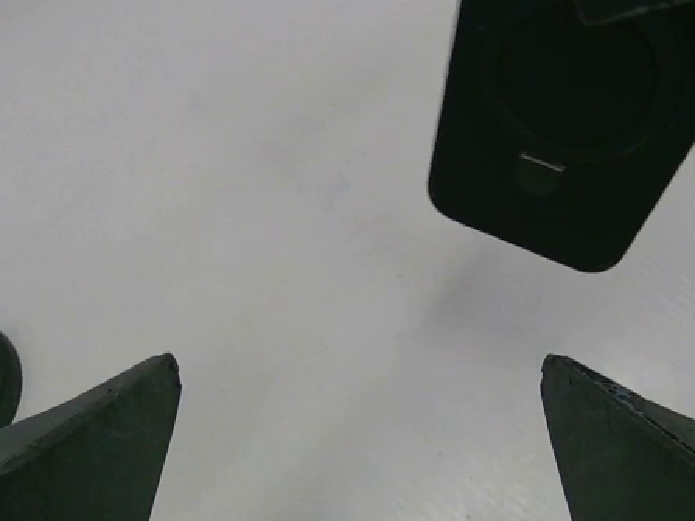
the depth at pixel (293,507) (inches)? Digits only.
12.9

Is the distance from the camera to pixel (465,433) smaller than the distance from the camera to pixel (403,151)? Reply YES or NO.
YES.

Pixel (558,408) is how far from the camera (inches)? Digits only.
5.3

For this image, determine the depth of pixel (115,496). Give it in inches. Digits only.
4.4

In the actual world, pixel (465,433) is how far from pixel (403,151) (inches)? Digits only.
7.8

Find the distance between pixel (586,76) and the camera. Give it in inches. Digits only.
6.5

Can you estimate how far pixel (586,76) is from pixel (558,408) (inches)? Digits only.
3.5

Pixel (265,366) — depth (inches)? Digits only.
14.5

